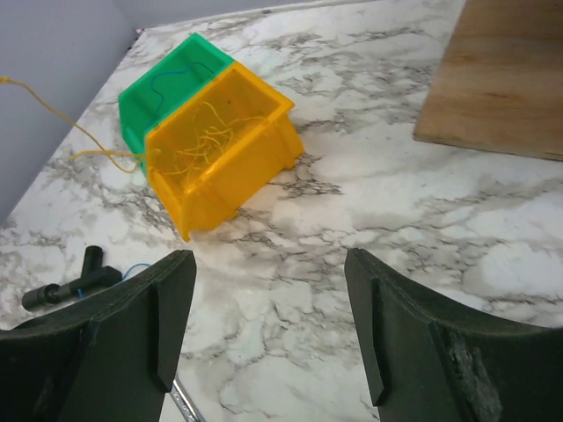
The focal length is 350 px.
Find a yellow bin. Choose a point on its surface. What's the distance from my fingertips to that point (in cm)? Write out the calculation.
Where the fingertips would meet: at (269, 258), depth ≈ 14.9 cm
Yellow bin: at (243, 149), depth ≈ 33.8 cm
Forward = object depth − fingertip depth = 33.8 − 14.9 = 18.9 cm
Right of the fingertips ≈ -3.4 cm
Down from the fingertips ≈ -8.2 cm
Total distance = √(forward² + right² + down²) = √(18.9² + (-3.4)² + (-8.2)²) = 20.9 cm
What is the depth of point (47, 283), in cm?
46.1
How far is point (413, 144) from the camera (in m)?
0.361
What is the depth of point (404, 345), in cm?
8.3
